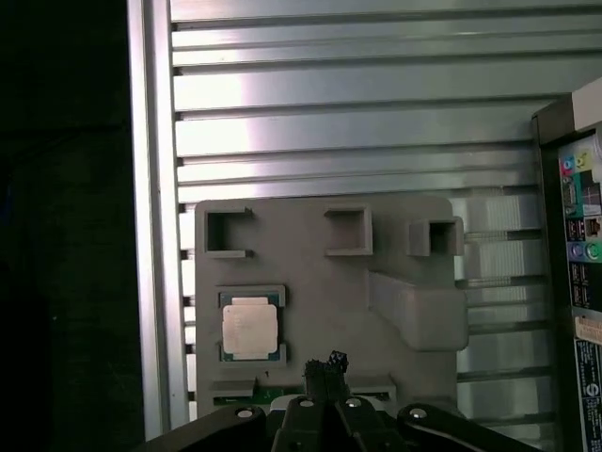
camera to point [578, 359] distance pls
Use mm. Roughly 303 mm.
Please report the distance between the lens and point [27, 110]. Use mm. Approximately 1146 mm.
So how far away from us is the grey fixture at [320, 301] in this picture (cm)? Roughly 31.2 cm.
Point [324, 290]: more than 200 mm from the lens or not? Yes.
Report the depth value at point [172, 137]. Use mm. Roughly 321 mm.
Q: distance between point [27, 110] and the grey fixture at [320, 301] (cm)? ~127.7 cm
